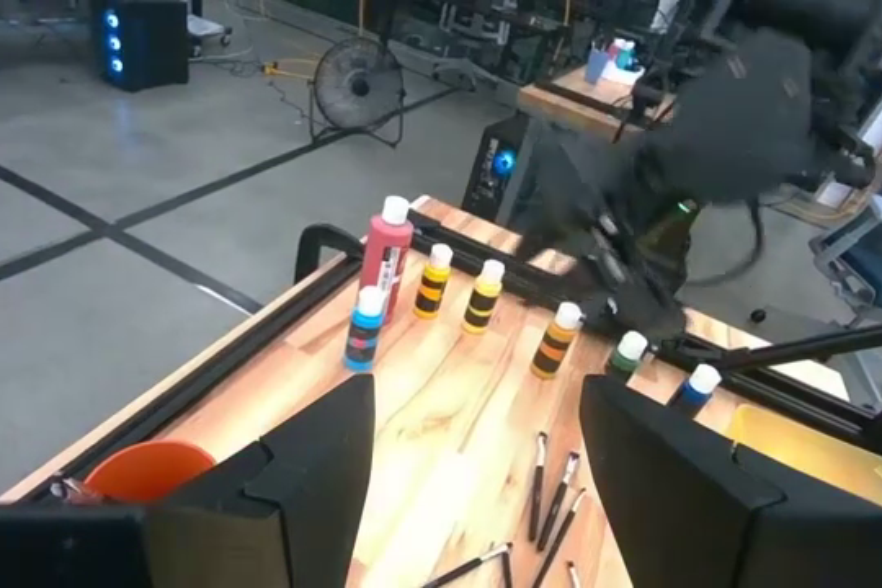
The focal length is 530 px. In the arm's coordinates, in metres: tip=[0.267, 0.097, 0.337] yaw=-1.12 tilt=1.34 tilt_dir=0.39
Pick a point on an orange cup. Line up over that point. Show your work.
Orange cup: pixel (152, 466)
Spot straight below the gripper: below the image
Gap right in the image ≈ -0.152 m
Gap up in the image ≈ 0.148 m
Image right, in the arm's axes = (cos(yaw), sin(yaw)) = (cos(-1.12), sin(-1.12)) = (0.436, -0.900)
Image up, in the arm's axes = (-sin(yaw), cos(yaw)) = (0.900, 0.436)
Move = gap right × image right + gap up × image up = -0.152 × (0.436, -0.900) + 0.148 × (0.900, 0.436) = (0.067, 0.201) m
Target = tip + move = (0.267, 0.097) + (0.067, 0.201) = (0.334, 0.298) m
Distance to move = √(0.067² + 0.201²) = 0.212 m
Lined up already (within 0.02 m)? 0.212 ≥ 0.02, so no
